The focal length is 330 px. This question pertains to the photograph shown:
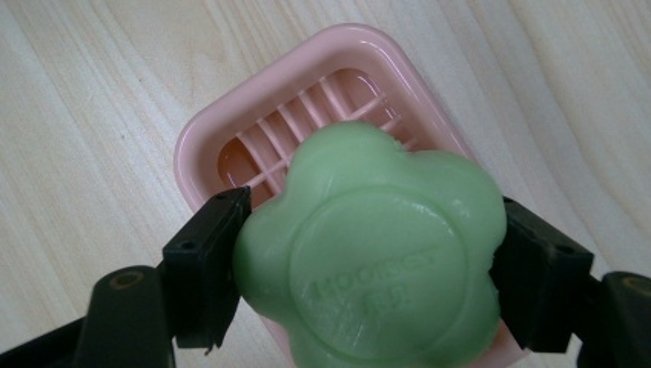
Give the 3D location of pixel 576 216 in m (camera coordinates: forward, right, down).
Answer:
(0.135, 0.102, 0.014)

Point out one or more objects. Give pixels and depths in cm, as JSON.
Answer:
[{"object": "pink slatted soap dish", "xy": [231, 144], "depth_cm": 12.5}, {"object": "green flower-shaped soap bar", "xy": [369, 253], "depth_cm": 6.7}]

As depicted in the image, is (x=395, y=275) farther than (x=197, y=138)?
No

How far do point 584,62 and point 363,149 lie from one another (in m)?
0.124

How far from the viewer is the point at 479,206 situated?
0.229 feet

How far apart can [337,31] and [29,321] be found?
0.178 m

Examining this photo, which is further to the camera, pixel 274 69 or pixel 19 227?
pixel 19 227

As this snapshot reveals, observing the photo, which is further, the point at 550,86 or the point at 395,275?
the point at 550,86

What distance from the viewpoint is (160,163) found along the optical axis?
0.471 ft

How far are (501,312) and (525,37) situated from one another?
0.371 feet

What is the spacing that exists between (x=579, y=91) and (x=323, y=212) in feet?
0.427

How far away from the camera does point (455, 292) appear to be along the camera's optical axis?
6.8 centimetres

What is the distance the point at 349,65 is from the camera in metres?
0.110

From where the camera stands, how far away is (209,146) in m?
0.112

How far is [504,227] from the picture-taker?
0.245 ft

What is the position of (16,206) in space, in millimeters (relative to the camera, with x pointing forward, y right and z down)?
(147, -137, 10)

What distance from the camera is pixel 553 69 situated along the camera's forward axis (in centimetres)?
13.4

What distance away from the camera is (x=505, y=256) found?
0.078m
